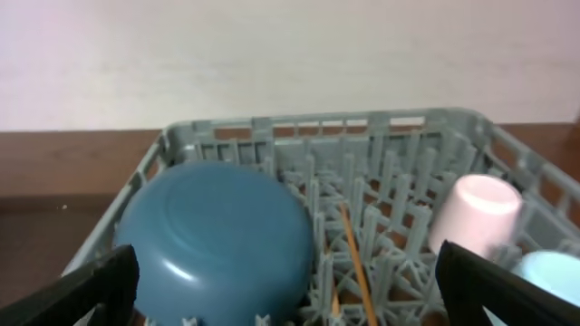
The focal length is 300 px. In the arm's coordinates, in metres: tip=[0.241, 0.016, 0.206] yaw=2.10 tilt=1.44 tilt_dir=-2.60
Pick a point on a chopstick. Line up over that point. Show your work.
Chopstick: at (361, 280)
Where the gripper would land: below the image
Error right in the image ≈ 0.063 m
Error up in the image ≈ 0.134 m
Image right, in the arm's axes = (cos(yaw), sin(yaw)) = (cos(2.10), sin(2.10)) = (-0.505, 0.863)
Image up, in the arm's axes = (-sin(yaw), cos(yaw)) = (-0.863, -0.505)
Move = error right * image right + error up * image up = 0.063 * (-0.505, 0.863) + 0.134 * (-0.863, -0.505) = (-0.147, -0.013) m
Target = tip + move = (0.241, 0.016) + (-0.147, -0.013) = (0.094, 0.003) m
Length of the move = sqrt((-0.147)^2 + (-0.013)^2) = 0.148 m
Lined up before moving (within 0.02 m)? 0.148 >= 0.02, so no
